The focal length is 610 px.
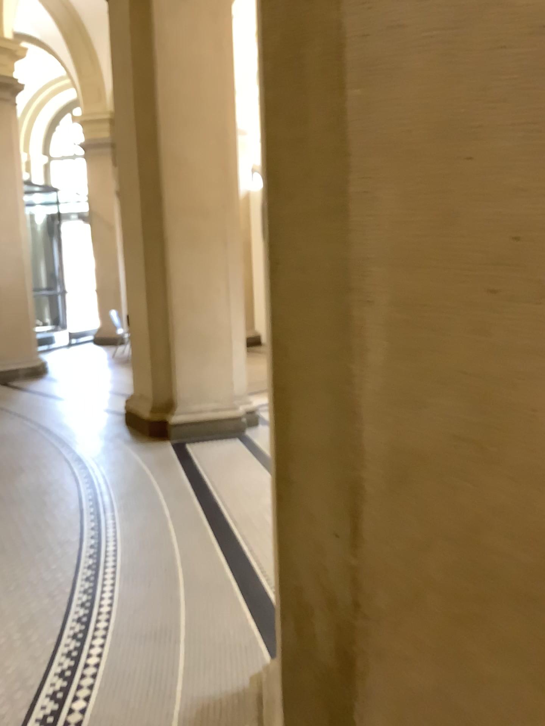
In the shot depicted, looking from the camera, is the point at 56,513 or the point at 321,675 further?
the point at 56,513

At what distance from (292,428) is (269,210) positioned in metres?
0.44

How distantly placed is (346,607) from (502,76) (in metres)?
0.98

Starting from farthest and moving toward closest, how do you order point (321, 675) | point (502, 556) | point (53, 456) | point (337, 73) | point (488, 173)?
point (53, 456) > point (321, 675) > point (337, 73) > point (502, 556) > point (488, 173)

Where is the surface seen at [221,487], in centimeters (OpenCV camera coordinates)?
(-36, 86, 417)

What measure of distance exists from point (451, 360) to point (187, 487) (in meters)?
3.47

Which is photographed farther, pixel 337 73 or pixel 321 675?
pixel 321 675

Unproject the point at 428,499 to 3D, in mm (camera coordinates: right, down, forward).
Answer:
(243, 217, 963)

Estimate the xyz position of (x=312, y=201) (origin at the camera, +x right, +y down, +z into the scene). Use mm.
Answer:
(71, -293, 1127)

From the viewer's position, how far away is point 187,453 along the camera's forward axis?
4.91 m

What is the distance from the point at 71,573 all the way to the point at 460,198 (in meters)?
2.82

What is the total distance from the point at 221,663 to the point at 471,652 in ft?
5.16

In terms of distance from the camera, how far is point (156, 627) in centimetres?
256

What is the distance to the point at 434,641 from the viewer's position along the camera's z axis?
100 centimetres

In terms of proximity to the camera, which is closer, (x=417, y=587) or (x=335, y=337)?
(x=417, y=587)

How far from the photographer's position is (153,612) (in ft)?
8.75

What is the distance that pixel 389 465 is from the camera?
0.97 m

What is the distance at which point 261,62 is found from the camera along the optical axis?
3.77 feet

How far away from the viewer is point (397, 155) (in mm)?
892

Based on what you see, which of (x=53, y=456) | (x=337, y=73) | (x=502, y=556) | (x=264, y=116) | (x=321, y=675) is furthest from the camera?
(x=53, y=456)

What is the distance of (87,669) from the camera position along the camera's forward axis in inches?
91.0

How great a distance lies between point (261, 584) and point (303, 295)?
2.07 m

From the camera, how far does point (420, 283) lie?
915 mm
